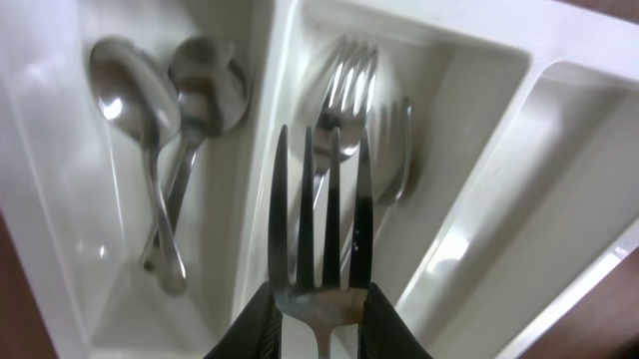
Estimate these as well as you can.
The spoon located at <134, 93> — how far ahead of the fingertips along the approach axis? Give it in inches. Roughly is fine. about 3 inches
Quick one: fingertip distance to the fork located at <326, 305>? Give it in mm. about 5 millimetres
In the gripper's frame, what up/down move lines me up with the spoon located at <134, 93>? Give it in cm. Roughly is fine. 4 centimetres up
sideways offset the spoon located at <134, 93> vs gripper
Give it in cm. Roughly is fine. 9 centimetres to the left
